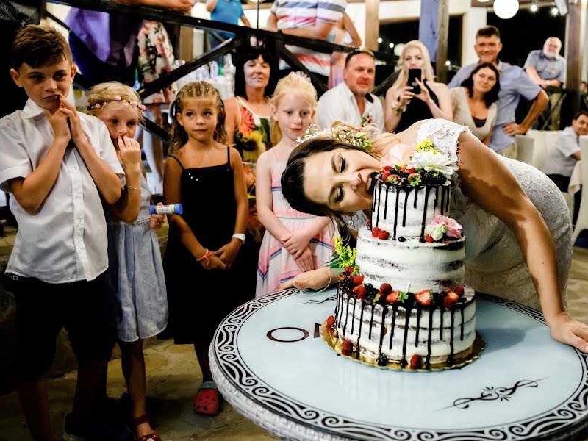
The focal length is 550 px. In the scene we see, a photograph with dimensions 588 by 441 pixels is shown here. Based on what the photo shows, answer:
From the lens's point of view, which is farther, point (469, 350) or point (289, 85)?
point (289, 85)

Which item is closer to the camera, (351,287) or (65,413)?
(351,287)

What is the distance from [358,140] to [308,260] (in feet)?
3.24

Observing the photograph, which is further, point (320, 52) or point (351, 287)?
point (320, 52)

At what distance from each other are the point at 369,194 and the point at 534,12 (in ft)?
44.0

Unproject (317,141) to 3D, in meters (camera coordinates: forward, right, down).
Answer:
(1.90, 0.08, -0.27)

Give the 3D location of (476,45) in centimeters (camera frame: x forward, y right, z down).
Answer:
(509, 169, -162)

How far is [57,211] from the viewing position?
2107 millimetres

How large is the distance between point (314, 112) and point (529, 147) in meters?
4.04

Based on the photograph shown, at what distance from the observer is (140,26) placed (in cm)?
357

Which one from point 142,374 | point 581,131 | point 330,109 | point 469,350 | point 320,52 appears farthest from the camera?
point 581,131

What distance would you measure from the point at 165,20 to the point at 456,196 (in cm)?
247

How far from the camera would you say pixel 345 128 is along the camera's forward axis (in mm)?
2012

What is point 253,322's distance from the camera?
5.54 feet

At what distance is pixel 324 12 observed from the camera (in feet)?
14.7

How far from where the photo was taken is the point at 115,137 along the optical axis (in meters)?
2.58

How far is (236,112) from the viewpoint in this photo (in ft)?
11.5

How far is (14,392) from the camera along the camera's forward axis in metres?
2.97

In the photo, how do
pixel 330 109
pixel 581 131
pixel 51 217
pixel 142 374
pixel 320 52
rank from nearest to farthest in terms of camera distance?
pixel 51 217, pixel 142 374, pixel 330 109, pixel 320 52, pixel 581 131

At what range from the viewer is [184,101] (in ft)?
9.41

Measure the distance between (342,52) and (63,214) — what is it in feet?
10.7

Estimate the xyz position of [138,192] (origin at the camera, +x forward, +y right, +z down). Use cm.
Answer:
(242, -68, -12)

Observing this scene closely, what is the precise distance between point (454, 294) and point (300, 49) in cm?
353
